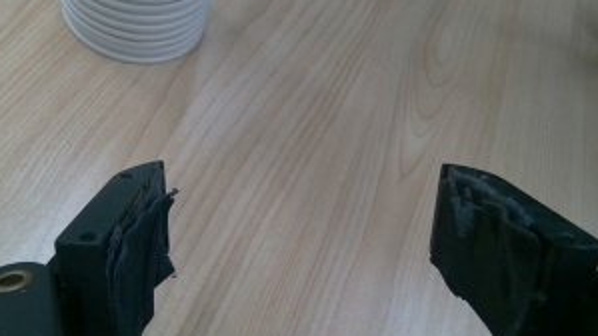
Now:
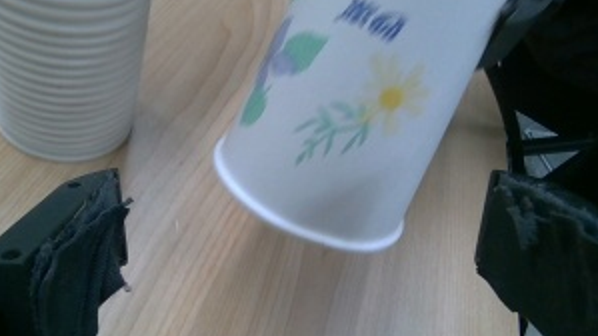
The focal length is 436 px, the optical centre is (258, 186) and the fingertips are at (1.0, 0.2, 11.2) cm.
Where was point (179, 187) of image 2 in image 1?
[251, 96]
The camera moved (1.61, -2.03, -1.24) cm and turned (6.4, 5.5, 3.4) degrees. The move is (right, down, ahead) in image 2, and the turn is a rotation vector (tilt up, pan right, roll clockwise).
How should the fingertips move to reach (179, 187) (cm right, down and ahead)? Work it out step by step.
Same point in image 1: (251, 96)
Lens distortion: small
Without the rotation = (251, 96) rotated by (-6.4, -5.5, -3.4) degrees = (206, 147)
Parallax in y = 147 - 187 = -40 px
Pixels from centre = 147 - 186 = -39 px
Depth = (focal length * move down - pixels from centre * move ahead) / parallax = (436 * (-2.03) - (-39) * (-1.24)) / (-40) = (-885.08 - 48.36) / (-40) = -933.44 / (-40) = 23.3 cm
Right of the camera = (x - centre x) * depth / focal length = (179 - 258) * 23.3 / 436 = -4.2 cm
Down from the camera = (y - centre y) * depth / focal length = (187 - 186) * 23.3 / 436 = 0.1 cm
From the fingertips = (right, down, depth) - fingertips = (-4.2, 0.1, 23.3) - (1.0, 0.2, 11.2) = (-5.2, -0.1, 12.1) cm
Would the fingertips close on that exact spot? no
